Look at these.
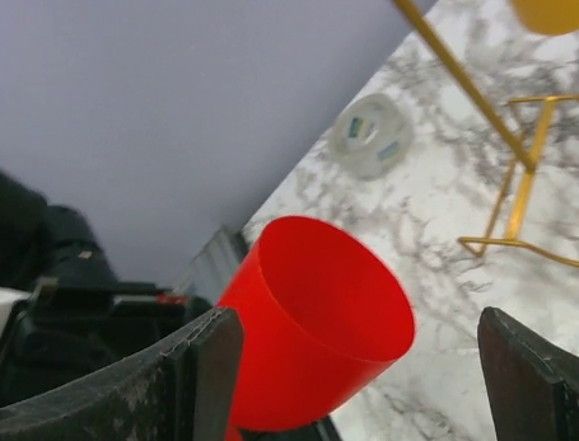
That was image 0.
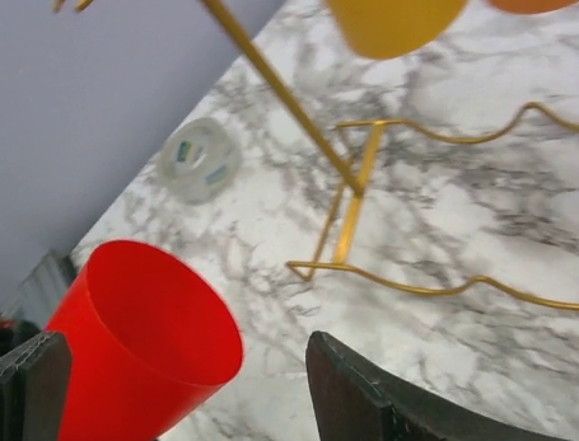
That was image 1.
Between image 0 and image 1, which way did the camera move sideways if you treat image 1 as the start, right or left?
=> Left
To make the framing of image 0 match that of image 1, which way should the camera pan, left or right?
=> Right
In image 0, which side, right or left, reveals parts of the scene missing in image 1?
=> Left
